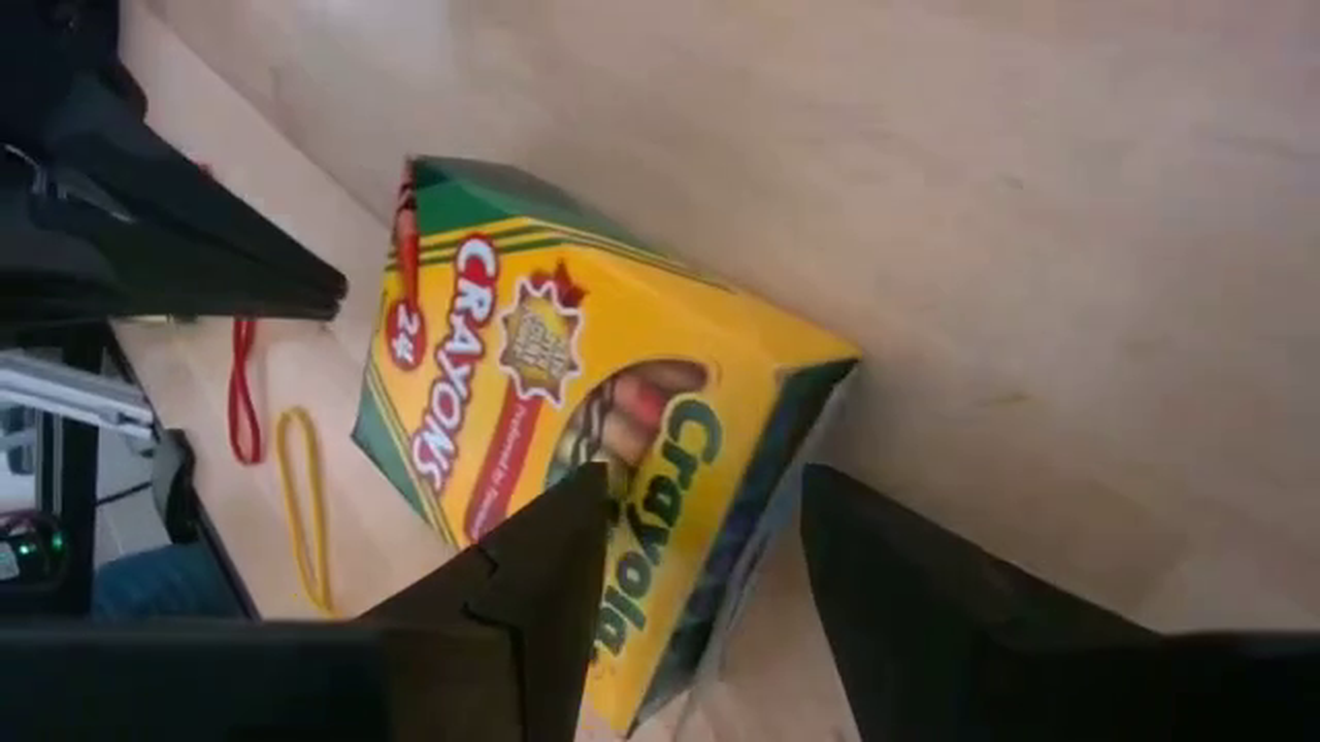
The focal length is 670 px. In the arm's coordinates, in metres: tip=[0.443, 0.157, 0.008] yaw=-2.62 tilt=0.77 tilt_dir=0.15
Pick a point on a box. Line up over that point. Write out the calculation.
Box: pixel (570, 353)
Where the gripper would land: (719, 488)
Offset right in the image ≈ -0.020 m
Offset up in the image ≈ 0.021 m
Image right, in the arm's axes = (cos(yaw), sin(yaw)) = (cos(-2.62), sin(-2.62)) = (-0.867, -0.498)
Image up, in the arm's axes = (-sin(yaw), cos(yaw)) = (0.498, -0.867)
Move = offset right × image right + offset up × image up = -0.020 × (-0.867, -0.498) + 0.021 × (0.498, -0.867) = (0.028, -0.008) m
New position = tip + move = (0.443, 0.157) + (0.028, -0.008) = (0.471, 0.149) m
Distance to move = √(0.028² + (-0.008)²) = 0.029 m
Lined up to begin with (within 0.02 m)? 0.029 ≥ 0.02, so no
